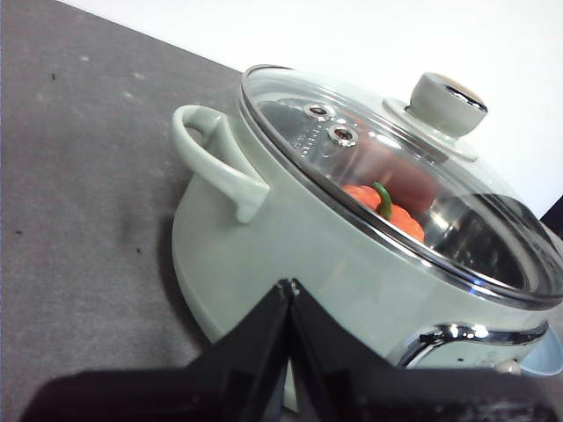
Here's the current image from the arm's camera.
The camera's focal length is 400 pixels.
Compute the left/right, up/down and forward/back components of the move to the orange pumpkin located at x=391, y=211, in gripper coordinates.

0.076 m to the right, 0.030 m down, 0.158 m forward

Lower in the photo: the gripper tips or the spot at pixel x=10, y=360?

the spot at pixel x=10, y=360

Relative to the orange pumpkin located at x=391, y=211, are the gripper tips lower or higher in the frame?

lower

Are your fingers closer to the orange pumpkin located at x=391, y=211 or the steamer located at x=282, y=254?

the steamer

